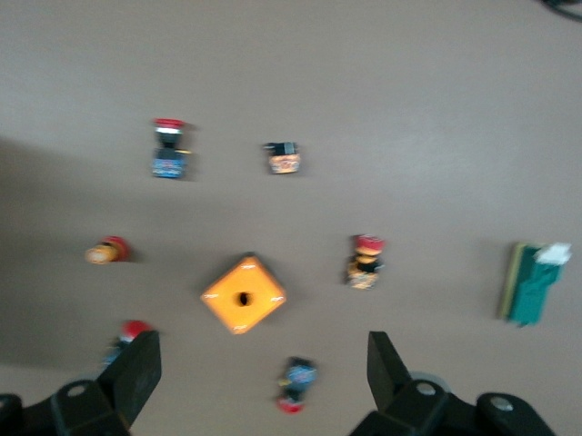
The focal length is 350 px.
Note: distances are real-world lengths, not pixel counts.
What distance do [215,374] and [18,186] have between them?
15.69 inches

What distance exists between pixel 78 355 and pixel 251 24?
21.64 inches

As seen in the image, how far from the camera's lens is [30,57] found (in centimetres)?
46.7

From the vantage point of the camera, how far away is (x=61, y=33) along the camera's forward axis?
1.518 ft

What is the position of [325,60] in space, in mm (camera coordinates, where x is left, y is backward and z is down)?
(-43, -479, -221)

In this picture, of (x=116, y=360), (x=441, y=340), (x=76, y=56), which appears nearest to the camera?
(x=116, y=360)

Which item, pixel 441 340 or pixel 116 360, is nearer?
pixel 116 360

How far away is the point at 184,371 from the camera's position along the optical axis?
54.9 centimetres

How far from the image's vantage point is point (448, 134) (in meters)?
0.502

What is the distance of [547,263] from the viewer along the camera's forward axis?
495 mm

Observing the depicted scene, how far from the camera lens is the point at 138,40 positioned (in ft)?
1.533

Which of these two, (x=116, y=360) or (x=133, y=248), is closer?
(x=116, y=360)

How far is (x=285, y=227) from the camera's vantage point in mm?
516

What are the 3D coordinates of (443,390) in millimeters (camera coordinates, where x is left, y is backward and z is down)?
(-44, -104, 50)

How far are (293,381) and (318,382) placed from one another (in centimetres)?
5.4

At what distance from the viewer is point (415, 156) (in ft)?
1.657

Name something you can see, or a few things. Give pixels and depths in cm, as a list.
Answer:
- load switch (534, 284): 50.9 cm
- orange cube (243, 294): 47.9 cm

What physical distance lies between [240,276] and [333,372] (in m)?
0.233
